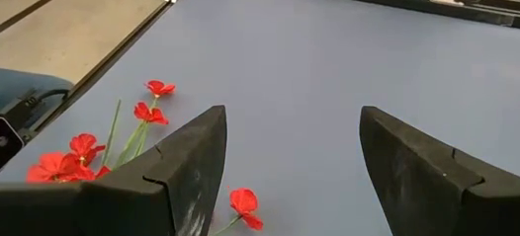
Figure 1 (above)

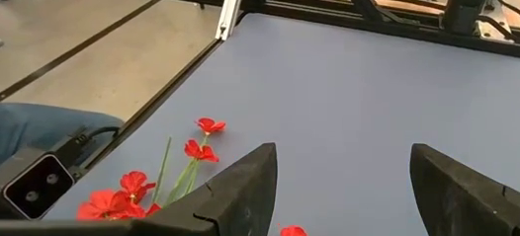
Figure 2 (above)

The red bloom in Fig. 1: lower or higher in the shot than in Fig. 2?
Higher.

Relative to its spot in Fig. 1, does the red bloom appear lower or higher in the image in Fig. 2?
Lower.

